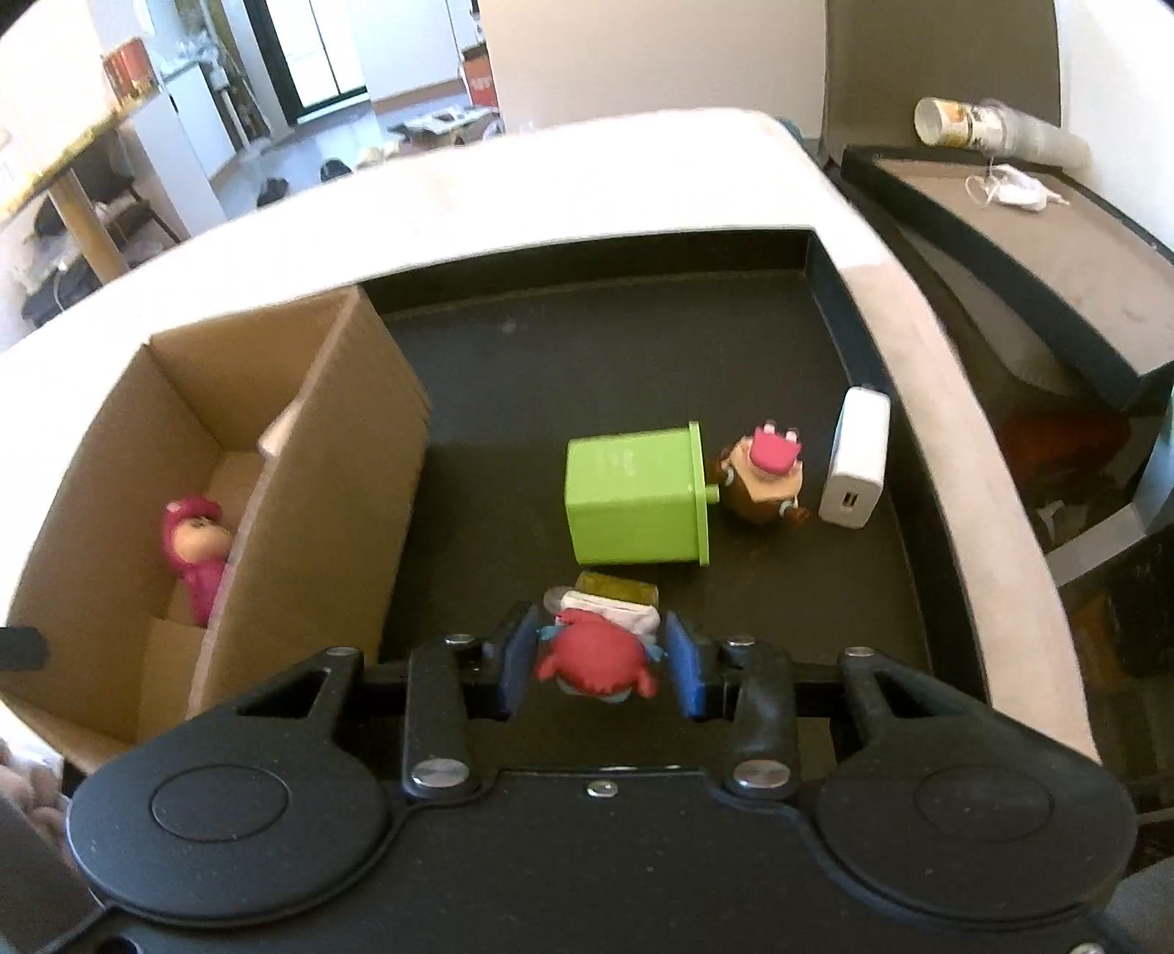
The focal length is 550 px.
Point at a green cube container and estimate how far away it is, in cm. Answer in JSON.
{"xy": [635, 503], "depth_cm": 17.8}
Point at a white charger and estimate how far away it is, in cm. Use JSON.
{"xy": [855, 459], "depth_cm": 18.9}
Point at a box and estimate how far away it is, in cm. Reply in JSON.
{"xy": [221, 470], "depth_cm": 25.4}
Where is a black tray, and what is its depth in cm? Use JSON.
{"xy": [588, 353], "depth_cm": 27.9}
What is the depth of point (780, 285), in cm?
29.5
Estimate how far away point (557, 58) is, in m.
1.066
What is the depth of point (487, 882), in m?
0.040
